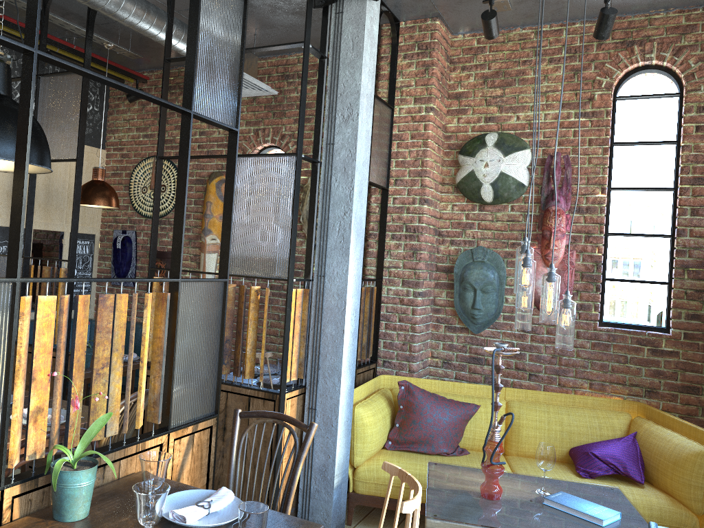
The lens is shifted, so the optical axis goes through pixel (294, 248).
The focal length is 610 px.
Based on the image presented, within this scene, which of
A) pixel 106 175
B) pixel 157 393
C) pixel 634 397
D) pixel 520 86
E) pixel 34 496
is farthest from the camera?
pixel 106 175

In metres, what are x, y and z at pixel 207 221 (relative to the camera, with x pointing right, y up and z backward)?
(-0.79, 0.25, -5.49)

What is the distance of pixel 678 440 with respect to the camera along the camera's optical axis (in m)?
3.35

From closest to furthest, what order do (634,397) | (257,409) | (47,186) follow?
(257,409) → (634,397) → (47,186)

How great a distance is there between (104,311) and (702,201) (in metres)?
3.69

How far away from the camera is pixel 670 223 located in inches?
157

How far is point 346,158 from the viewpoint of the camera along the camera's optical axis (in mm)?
3329

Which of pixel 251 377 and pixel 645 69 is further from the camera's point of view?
pixel 645 69

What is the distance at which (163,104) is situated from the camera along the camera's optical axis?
7.44ft

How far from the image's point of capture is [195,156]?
3494mm

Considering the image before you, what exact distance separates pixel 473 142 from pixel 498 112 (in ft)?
1.00

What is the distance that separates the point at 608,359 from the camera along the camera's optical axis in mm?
4014

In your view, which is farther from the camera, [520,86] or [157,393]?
[520,86]

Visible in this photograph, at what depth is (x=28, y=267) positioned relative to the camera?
4187 mm

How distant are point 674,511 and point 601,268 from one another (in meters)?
1.54

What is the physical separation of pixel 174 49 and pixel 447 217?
233cm

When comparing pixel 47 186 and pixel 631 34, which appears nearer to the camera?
pixel 631 34

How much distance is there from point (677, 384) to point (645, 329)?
38cm

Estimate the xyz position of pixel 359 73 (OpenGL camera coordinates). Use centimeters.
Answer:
(36, 95, -331)

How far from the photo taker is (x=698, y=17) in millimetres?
3867

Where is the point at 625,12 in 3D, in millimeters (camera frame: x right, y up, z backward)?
(2210, 1574, -4046)

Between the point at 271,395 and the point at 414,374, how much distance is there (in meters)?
1.47

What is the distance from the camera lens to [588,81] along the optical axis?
4.17 meters
